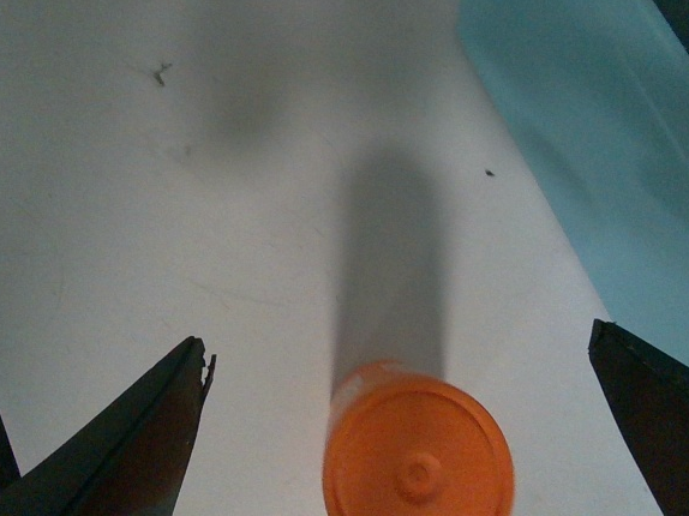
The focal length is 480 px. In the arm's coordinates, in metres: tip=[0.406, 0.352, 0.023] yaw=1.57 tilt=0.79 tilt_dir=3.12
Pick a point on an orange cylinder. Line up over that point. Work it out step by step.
Orange cylinder: pixel (415, 449)
Going straight down, the gripper lands at: (353, 350)
Gap right in the image ≈ 0.010 m
Gap up in the image ≈ -0.023 m
Image right, in the arm's axes = (cos(yaw), sin(yaw)) = (cos(1.57), sin(1.57)) = (0.001, 1.000)
Image up, in the arm's axes = (-sin(yaw), cos(yaw)) = (-1.000, 0.001)
Move = gap right * image right + gap up * image up = 0.010 * (0.001, 1.000) + (-0.023) * (-1.000, 0.001) = (0.023, 0.010) m
Target = tip + move = (0.406, 0.352) + (0.023, 0.010) = (0.429, 0.362) m
Distance to move = sqrt(0.023^2 + 0.010^2) = 0.025 m
Lined up already (within 0.02 m)? 0.025 >= 0.02, so no
